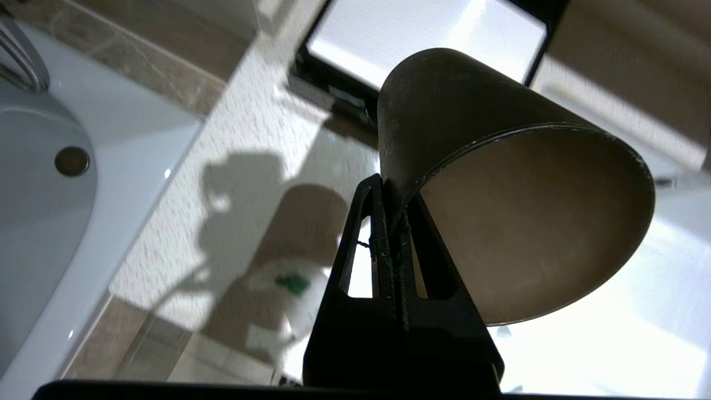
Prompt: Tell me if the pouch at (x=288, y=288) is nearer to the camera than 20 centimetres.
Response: nope

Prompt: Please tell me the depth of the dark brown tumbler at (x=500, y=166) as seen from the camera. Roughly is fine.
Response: around 17 centimetres

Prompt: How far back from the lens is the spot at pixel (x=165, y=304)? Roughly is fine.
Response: around 35 centimetres

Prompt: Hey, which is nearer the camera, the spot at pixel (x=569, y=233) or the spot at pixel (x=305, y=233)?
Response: the spot at pixel (x=569, y=233)

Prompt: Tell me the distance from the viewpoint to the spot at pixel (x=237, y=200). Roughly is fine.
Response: around 37 centimetres

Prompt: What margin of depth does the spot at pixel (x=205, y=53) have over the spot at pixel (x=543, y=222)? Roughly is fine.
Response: around 50 centimetres

